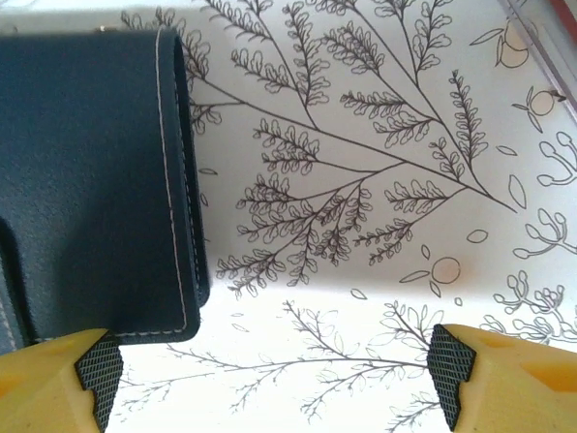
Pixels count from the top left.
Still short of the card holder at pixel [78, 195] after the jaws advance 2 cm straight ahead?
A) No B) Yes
A) No

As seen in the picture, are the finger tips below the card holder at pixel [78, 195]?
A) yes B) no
A) yes

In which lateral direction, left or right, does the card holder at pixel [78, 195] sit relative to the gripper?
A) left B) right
A) left

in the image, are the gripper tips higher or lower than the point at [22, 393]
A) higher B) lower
A) higher

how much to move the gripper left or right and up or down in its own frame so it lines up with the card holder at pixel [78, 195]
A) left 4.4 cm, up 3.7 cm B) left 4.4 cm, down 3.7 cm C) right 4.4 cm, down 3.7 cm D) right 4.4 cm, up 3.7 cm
A) left 4.4 cm, up 3.7 cm

